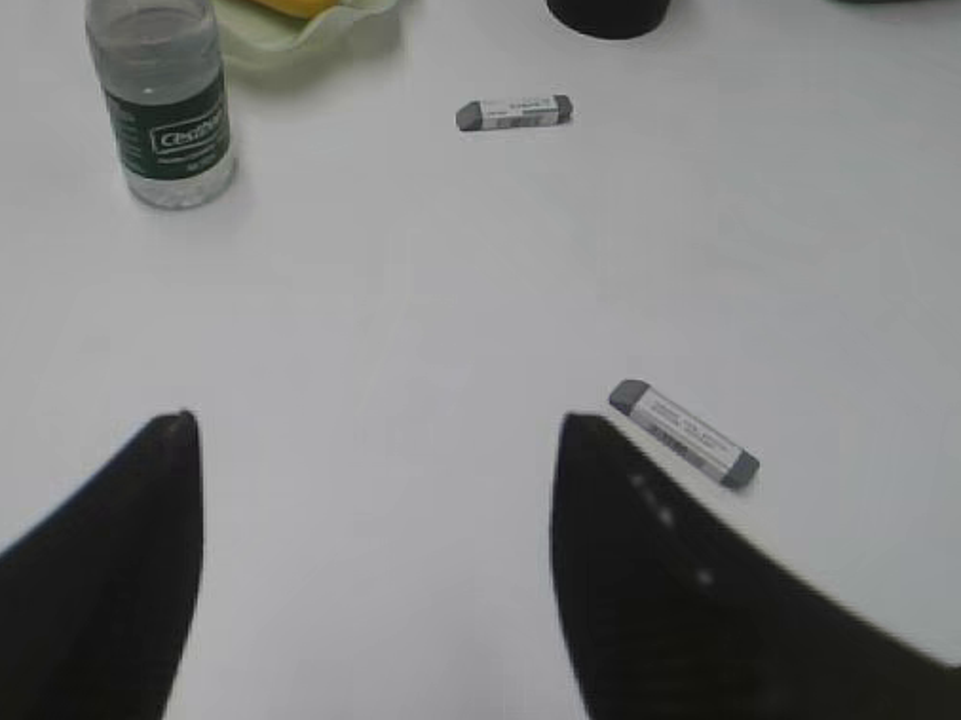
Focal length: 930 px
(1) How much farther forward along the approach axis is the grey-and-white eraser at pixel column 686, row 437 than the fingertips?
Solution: approx. 25 centimeters
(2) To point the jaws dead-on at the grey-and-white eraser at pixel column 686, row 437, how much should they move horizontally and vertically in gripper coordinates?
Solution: 14 centimeters right, then 16 centimeters down
